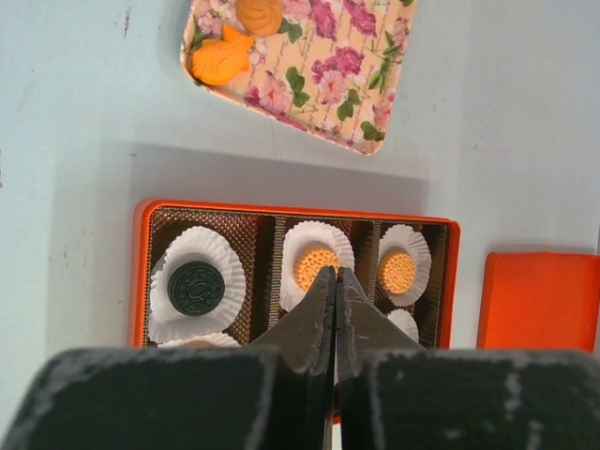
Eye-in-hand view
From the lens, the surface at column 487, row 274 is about 54.3 centimetres away.
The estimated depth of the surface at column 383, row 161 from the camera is 44.6 centimetres.
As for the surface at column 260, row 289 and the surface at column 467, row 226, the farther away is the surface at column 467, row 226.
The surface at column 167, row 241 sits 33.8 centimetres from the camera.
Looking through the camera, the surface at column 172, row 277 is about 34.1 centimetres away.
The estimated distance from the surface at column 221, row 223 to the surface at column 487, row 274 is 38.7 centimetres.
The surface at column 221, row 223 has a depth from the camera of 35.8 centimetres.
